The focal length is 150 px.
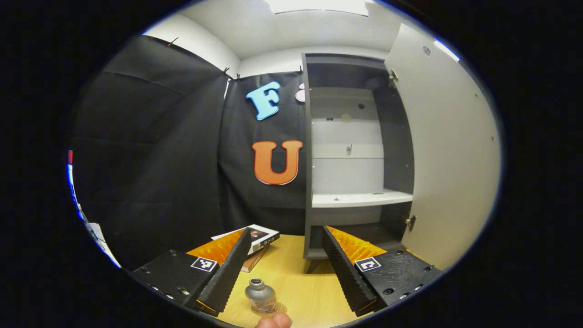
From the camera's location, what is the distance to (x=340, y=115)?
0.649 meters

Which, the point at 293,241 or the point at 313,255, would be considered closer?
the point at 313,255

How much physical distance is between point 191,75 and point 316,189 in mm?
1121

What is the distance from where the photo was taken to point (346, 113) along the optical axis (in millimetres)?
644

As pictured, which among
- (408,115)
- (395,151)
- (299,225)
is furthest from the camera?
(299,225)

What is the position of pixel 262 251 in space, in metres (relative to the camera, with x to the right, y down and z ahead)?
(-0.122, 0.429, 0.527)

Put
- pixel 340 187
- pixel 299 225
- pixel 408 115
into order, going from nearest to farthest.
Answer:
1. pixel 408 115
2. pixel 340 187
3. pixel 299 225

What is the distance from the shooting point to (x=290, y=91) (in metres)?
0.928

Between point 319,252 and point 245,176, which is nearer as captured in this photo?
point 319,252

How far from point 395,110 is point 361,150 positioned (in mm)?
269

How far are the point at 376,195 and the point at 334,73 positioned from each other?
0.581m

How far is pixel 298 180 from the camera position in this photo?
799 millimetres

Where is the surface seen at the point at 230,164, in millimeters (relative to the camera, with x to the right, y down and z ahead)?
(-376, -9, 872)

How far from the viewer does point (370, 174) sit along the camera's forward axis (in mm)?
618

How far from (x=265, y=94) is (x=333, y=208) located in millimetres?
966

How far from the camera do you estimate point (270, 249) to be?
0.584 metres

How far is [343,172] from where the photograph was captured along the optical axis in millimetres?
640

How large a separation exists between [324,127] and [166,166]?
2.888 feet

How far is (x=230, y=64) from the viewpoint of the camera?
1.308 metres

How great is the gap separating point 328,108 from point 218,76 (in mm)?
881

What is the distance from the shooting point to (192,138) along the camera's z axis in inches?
28.55

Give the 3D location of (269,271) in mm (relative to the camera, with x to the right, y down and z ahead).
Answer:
(-77, 454, 406)

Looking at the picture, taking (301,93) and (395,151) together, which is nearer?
(395,151)
